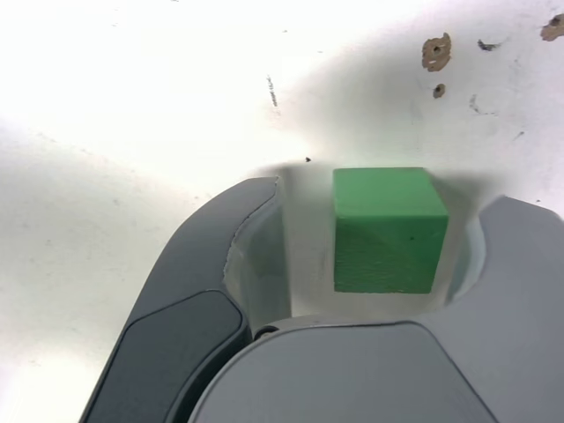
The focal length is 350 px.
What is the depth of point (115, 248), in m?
0.20
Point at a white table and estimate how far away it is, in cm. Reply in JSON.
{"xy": [159, 106], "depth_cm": 15.0}
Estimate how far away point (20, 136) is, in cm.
16.6
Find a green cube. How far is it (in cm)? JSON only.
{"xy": [389, 233], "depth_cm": 12.0}
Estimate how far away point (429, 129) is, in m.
0.14
